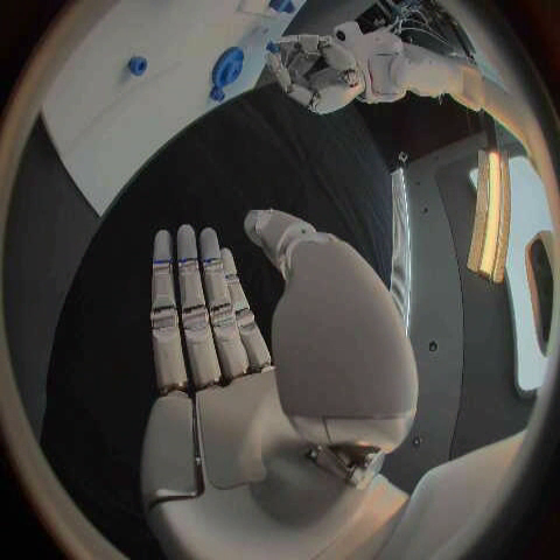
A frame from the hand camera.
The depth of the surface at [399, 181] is 190.4 centimetres.
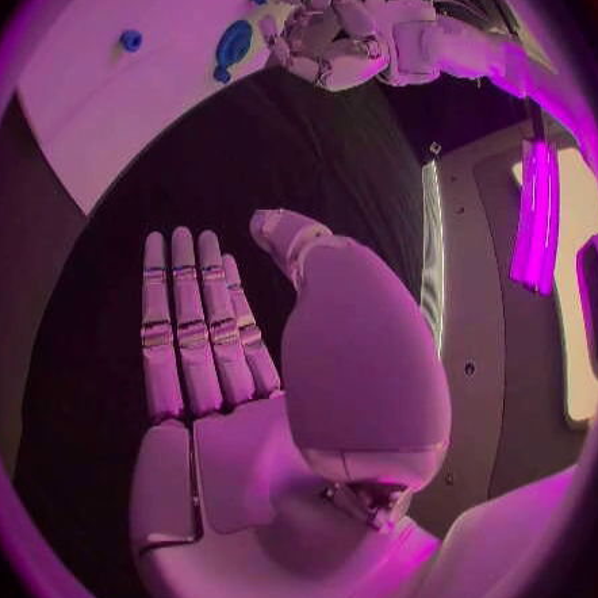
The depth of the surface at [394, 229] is 128.2 centimetres.
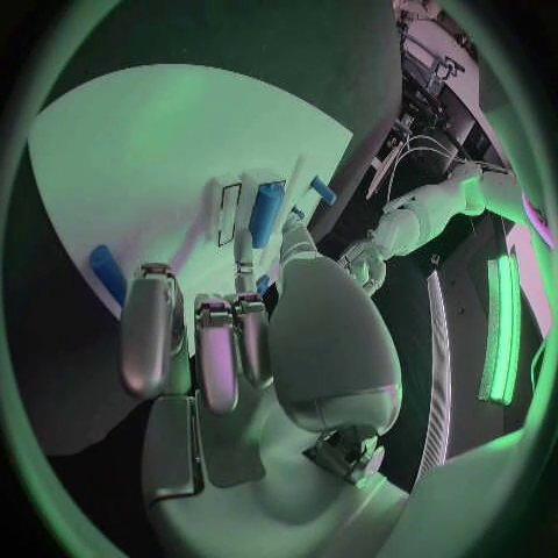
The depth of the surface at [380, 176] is 118.5 centimetres.
